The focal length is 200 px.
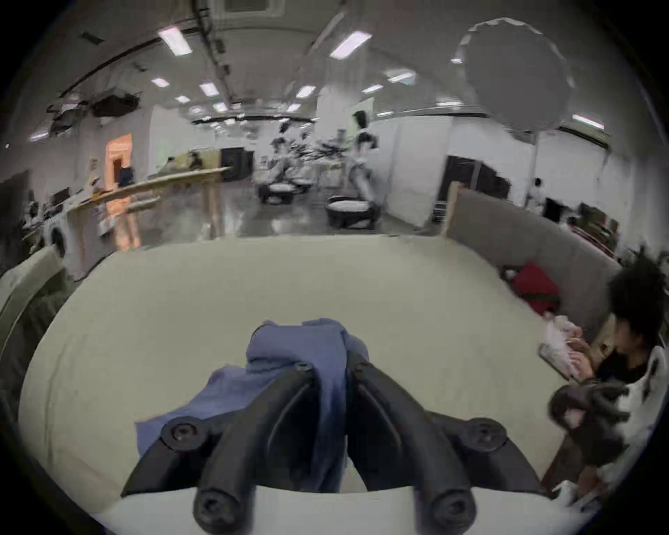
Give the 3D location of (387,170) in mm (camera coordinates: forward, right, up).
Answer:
(3069, 915, 1676)

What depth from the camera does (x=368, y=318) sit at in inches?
18.31

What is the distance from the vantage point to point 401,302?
53.0 cm

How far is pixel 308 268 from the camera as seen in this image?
0.649m

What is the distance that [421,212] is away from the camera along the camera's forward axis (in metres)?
2.668

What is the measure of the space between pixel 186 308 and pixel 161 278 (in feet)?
0.756

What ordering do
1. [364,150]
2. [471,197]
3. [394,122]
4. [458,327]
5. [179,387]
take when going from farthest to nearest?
[394,122] → [364,150] → [471,197] → [458,327] → [179,387]

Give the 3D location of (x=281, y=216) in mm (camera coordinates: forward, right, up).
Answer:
(2921, -827, 800)

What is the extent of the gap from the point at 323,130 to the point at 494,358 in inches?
233.05

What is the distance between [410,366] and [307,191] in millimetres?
4662

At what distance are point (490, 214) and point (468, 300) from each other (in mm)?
623

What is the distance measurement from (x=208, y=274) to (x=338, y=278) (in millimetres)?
420

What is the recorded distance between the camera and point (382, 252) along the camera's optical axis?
0.836 m

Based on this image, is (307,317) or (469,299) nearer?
(307,317)

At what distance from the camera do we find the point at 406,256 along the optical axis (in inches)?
32.65

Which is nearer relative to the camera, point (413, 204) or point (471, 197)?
point (471, 197)

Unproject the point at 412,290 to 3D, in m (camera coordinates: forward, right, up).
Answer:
(0.590, 0.244, -0.069)

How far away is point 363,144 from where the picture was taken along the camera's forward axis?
1970 millimetres

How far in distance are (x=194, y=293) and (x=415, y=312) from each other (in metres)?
0.611

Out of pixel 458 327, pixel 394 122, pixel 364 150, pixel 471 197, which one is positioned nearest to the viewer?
pixel 458 327

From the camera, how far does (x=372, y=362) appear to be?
0.351 meters

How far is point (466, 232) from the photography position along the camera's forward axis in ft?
3.303
